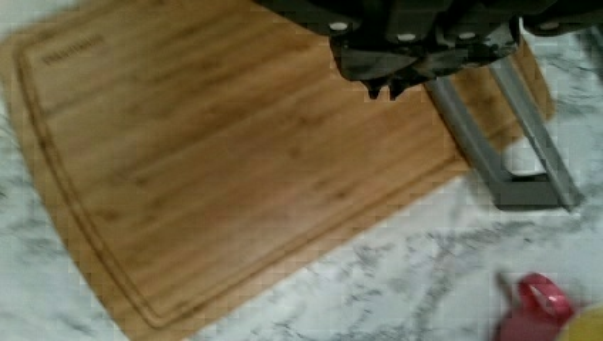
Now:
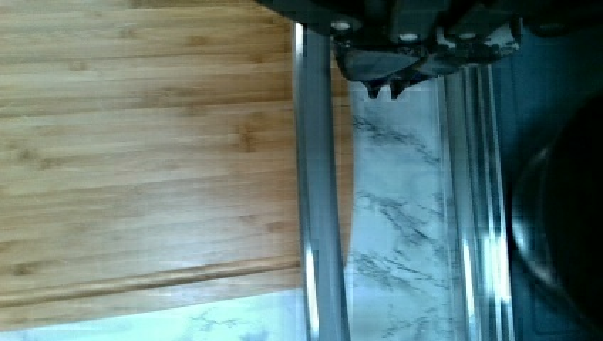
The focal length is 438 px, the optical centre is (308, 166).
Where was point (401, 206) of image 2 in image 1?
[557, 54]
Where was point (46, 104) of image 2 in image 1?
[294, 78]
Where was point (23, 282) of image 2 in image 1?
[344, 203]
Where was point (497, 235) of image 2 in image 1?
out of view
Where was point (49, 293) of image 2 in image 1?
[365, 204]
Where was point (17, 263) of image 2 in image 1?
[334, 192]
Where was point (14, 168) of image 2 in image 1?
[298, 130]
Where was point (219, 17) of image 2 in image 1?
out of view
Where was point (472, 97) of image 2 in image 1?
out of view
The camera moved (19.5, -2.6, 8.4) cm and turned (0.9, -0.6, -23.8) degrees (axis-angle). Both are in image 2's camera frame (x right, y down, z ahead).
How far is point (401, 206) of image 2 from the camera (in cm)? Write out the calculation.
Same point in image 1: (557, 54)
Lens distortion: small
With the camera's turn undone = (557, 54) rotated by (-0.9, 0.6, 23.8) degrees = (585, 172)
Disparity in x = 585 − 401 = 184 px
Pixels from centre = 585 − 308 = 277 px
Depth = (focal length × move right − pixels from centre × move ahead) ÷ disparity = (438 × 19.5 − 277 × 8.4) ÷ 184 = (8541 − 2326.8) ÷ 184 = 6214.2 ÷ 184 = 33.8 cm
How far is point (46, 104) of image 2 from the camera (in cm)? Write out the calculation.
Same point in image 1: (294, 78)
Lens distortion: small
With the camera's turn undone = (294, 78) rotated by (-0.9, 0.6, 23.8) degrees = (334, 88)
Disparity in x = 334 − 46 = 288 px
Pixels from centre = 334 − 308 = 26 px
Depth = (focal length × move right − pixels from centre × move ahead) ÷ disparity = (438 × 19.5 − 26 × 8.4) ÷ 288 = (8541 − 218.4) ÷ 288 = 8322.6 ÷ 288 = 28.9 cm
